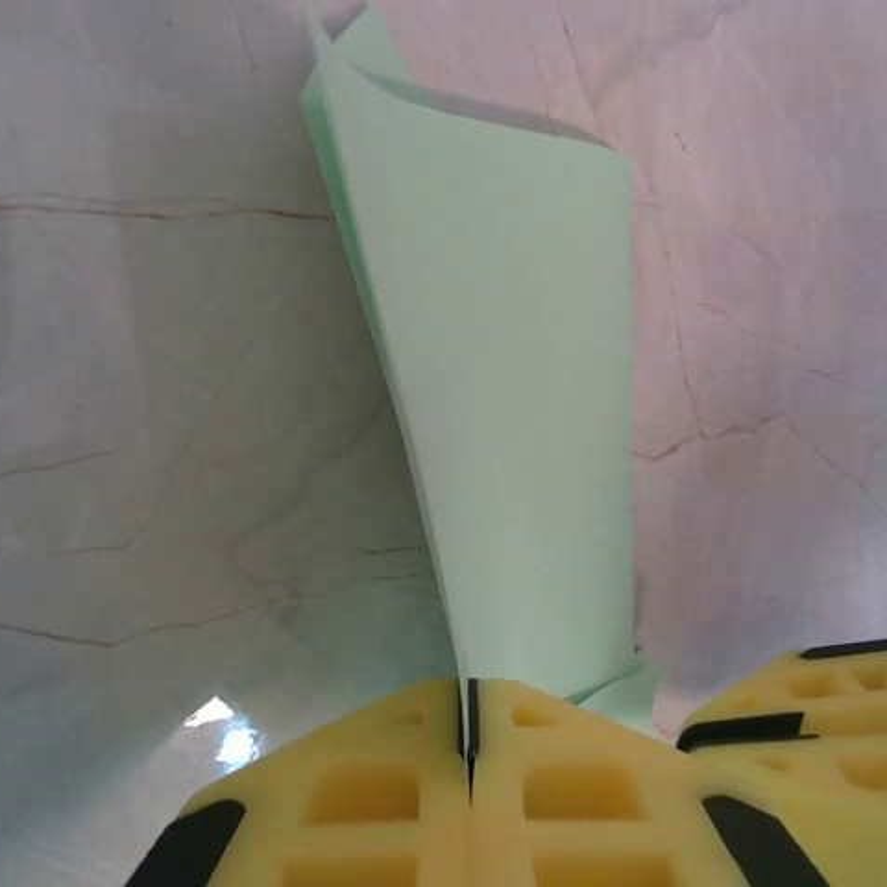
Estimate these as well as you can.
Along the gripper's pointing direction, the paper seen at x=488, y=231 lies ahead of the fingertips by 4.7 centimeters.
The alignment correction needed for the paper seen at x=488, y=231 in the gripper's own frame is 0.3 centimeters to the right and 5.3 centimeters up.
